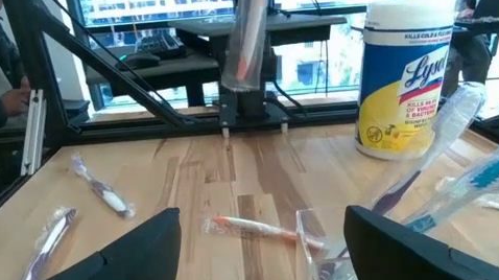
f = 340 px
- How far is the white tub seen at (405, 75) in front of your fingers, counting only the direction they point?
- 35.0 cm
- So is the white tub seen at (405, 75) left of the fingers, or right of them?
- right
